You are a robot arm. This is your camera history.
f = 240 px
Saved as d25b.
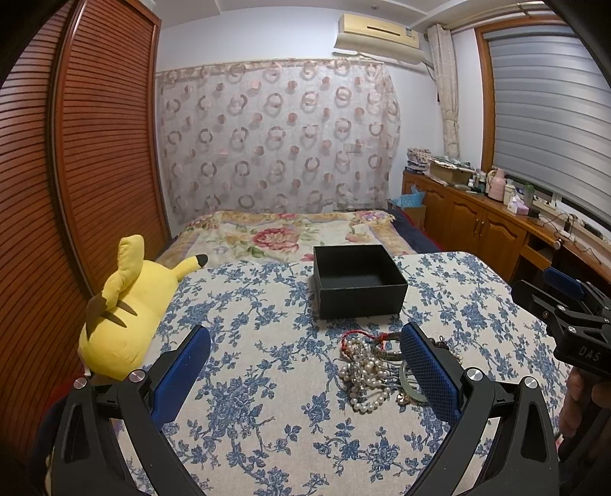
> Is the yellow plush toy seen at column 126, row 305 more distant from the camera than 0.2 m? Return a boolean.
True
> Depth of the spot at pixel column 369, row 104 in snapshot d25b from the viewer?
About 1.81 m.
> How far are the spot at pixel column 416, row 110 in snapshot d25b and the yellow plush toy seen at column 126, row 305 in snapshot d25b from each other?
About 2.69 m.
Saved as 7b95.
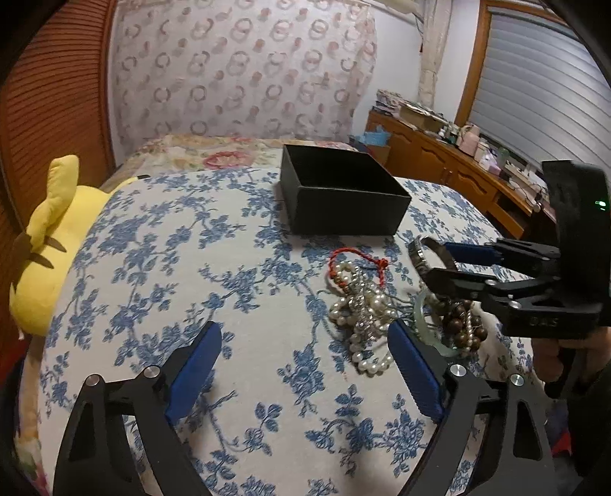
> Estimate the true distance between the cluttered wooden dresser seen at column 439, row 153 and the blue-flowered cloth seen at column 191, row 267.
About 1.71 m.
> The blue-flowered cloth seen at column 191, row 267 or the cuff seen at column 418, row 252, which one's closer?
The cuff.
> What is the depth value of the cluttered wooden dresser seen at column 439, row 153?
About 1.32 m.
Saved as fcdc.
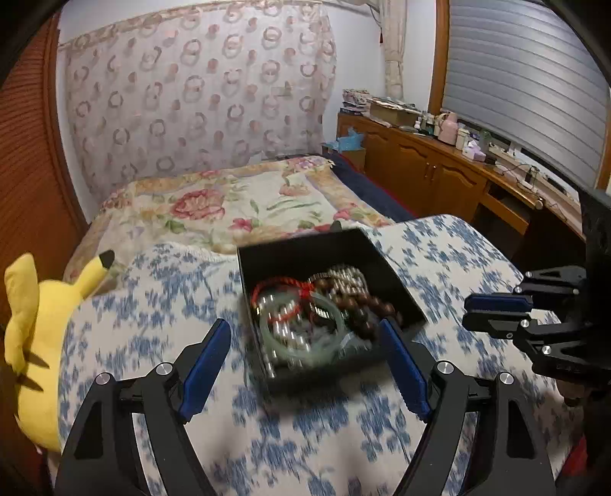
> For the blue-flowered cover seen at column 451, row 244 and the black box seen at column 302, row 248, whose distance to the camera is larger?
The blue-flowered cover.
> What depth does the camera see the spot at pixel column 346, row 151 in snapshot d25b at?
About 2.03 m.
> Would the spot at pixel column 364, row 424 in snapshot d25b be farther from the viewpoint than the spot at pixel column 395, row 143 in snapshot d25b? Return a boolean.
False
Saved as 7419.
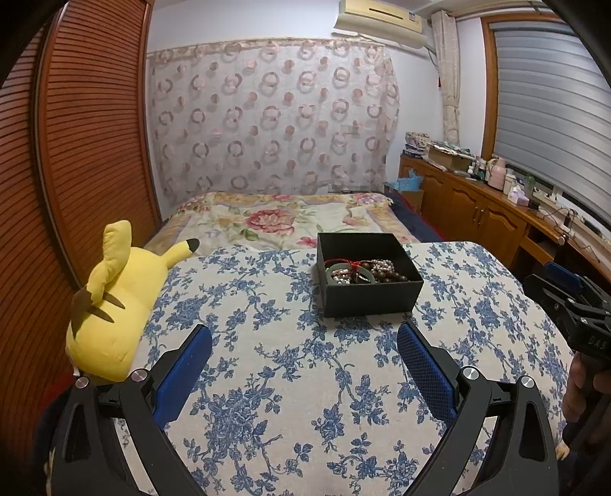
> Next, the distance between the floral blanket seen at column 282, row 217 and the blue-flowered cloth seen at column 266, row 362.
About 1.04 m.
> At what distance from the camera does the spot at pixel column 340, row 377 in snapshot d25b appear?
About 0.25 m.
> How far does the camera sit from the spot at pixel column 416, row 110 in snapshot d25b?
About 1.86 m.
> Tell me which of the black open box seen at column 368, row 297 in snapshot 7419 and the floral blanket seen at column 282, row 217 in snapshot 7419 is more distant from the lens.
The floral blanket.
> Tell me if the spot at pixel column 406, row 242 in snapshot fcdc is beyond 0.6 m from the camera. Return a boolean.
False
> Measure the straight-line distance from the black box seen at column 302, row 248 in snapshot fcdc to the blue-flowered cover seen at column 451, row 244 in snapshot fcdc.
About 0.26 m.
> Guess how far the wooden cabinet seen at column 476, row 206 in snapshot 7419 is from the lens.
About 1.26 m.
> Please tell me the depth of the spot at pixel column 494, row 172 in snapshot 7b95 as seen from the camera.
About 1.07 m.
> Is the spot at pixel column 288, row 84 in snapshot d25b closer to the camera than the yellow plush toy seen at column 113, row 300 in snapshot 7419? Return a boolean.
False
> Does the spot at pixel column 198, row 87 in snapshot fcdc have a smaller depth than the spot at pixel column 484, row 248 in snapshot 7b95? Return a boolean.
False
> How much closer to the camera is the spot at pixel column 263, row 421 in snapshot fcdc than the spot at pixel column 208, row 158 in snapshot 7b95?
0.88 m.
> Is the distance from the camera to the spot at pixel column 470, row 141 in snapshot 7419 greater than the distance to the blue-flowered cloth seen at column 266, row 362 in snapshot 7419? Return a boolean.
True
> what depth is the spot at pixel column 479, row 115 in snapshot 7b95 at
About 1.25 m.
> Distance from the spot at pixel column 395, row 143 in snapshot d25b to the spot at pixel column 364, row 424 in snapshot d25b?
About 2.41 m.
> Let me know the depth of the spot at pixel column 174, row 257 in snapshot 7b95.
About 0.20 m.
